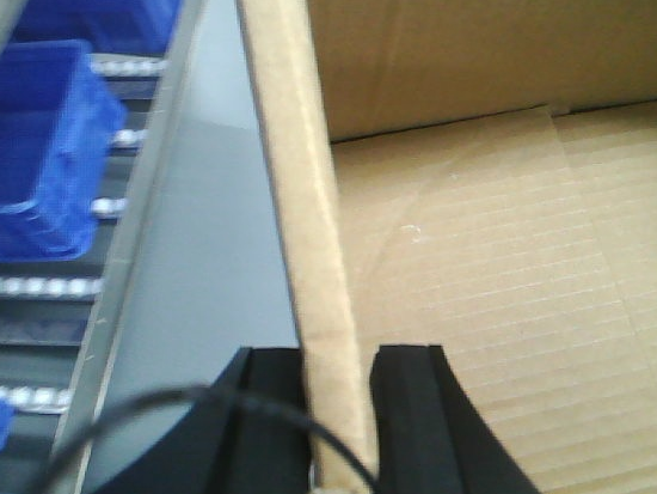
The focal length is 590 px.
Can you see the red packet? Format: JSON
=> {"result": false}
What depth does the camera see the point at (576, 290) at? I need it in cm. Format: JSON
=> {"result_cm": 29.0}
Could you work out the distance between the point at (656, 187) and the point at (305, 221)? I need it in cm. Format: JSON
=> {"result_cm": 28.0}
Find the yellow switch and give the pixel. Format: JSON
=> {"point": null}
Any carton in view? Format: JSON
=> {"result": true}
